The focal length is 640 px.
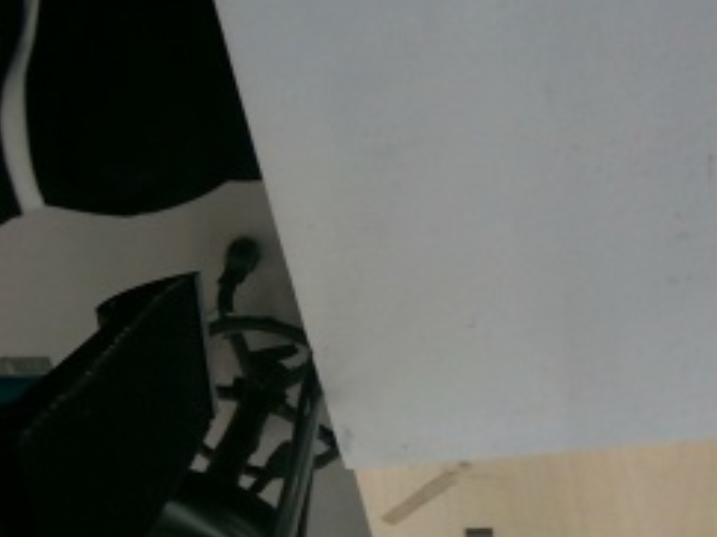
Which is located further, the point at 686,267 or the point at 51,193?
the point at 51,193

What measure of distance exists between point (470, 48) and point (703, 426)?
273 millimetres

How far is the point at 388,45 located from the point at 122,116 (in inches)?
8.76

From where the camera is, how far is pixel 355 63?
0.32 metres

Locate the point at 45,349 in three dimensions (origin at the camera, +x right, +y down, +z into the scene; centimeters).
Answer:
(-60.8, 15.9, 134.3)

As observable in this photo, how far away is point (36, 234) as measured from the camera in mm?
1231

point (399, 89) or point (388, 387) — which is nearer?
point (399, 89)

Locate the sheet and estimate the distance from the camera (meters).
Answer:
[579,169], 0.325 meters

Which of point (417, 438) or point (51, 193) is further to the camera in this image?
point (51, 193)

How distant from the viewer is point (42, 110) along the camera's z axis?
1.451 feet

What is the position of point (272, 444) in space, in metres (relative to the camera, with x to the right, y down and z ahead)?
(-0.165, 0.349, 1.312)

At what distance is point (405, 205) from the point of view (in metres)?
0.35

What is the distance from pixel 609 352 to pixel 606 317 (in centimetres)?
2.5

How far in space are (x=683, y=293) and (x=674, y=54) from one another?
13.3 centimetres

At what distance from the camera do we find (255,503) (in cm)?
76.1

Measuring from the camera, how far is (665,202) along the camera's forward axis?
0.33m

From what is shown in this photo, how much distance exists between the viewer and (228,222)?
3.804 ft

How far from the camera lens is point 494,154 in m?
0.33
